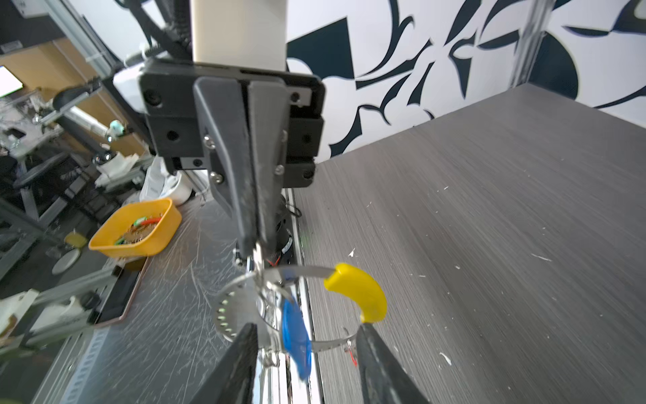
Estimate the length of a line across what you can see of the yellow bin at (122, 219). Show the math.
True span ≈ 25.6 cm
Edges: (92, 236), (179, 224)
Span in pixels = √((179 - 92)² + (236 - 224)²) = 88 px
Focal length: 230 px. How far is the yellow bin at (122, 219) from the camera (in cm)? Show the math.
Depth = focal length · true span / span in pixels = 230 · 25.6 / 88 = 66.9 cm
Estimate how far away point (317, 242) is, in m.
0.497
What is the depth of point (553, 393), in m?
0.259
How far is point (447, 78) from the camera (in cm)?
65.9
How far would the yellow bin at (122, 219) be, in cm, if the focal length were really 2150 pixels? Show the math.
Depth = focal length · true span / span in pixels = 2150 · 25.6 / 88 = 625.5 cm
